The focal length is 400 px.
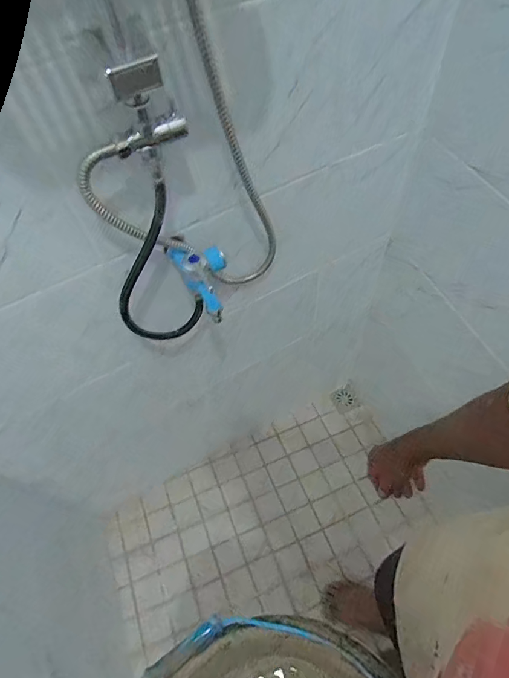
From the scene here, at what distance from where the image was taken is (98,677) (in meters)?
0.807

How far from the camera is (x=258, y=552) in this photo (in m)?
1.044

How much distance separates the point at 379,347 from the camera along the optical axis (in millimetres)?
967

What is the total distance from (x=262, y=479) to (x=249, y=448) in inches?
3.76

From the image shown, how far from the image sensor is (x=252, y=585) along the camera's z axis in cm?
100.6

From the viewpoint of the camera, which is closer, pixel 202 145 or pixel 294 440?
pixel 202 145

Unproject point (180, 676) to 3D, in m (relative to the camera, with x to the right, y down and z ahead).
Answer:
(-0.064, 0.290, 0.346)

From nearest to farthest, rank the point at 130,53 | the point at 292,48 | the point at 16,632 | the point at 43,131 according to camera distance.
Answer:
1. the point at 130,53
2. the point at 43,131
3. the point at 292,48
4. the point at 16,632

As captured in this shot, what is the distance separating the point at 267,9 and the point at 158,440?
98.5 centimetres

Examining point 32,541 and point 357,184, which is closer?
point 357,184

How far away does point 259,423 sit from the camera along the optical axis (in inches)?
47.26

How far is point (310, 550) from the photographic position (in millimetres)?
1049

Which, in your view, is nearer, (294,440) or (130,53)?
(130,53)

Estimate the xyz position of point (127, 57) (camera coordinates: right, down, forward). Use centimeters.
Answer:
(-10.9, -24.1, 34.4)

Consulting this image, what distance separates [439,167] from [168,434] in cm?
92.7

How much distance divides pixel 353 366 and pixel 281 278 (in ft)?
1.167

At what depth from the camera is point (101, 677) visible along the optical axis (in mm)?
814

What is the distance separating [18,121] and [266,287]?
1.762 feet

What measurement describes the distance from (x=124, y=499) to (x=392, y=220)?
967mm

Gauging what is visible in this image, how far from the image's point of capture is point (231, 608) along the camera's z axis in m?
0.965

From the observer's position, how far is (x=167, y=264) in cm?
65.3

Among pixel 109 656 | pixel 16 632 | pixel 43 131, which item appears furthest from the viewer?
pixel 109 656

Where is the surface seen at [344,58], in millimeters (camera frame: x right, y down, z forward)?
(112, -348, 499)
